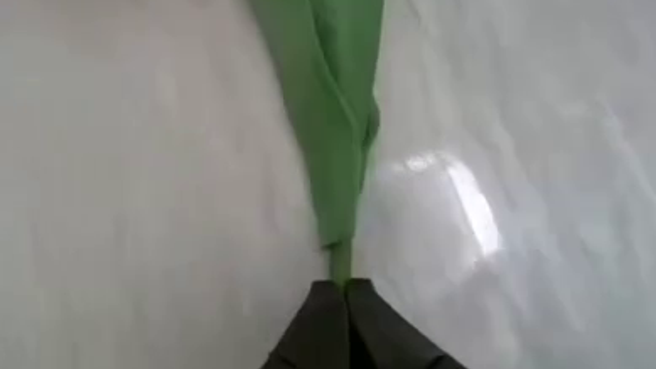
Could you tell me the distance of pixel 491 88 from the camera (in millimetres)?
116

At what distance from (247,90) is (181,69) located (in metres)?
0.01

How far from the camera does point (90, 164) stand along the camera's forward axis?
11.1 centimetres

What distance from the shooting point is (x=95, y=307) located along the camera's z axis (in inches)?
4.18

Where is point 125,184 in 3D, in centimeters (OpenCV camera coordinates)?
(-4.2, 0.0, 11.2)

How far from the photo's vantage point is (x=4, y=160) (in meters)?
0.11

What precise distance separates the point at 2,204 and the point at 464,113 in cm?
9.8

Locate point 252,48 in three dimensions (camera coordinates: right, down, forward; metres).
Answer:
(-0.017, -0.030, 0.121)

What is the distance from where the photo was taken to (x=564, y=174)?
113 mm

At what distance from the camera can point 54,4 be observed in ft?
0.38

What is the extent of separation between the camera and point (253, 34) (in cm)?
12.2

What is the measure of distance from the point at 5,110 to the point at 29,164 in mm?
13

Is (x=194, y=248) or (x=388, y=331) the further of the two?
(x=194, y=248)

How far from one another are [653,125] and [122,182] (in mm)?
109

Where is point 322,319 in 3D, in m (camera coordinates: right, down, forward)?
(-0.001, 0.021, 0.086)

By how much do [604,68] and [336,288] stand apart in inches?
2.82

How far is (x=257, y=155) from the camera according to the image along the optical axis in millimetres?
115

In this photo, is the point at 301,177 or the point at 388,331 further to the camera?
the point at 301,177

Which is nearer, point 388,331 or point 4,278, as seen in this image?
point 388,331

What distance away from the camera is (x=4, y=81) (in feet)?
0.37

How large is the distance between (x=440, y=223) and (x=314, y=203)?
26mm
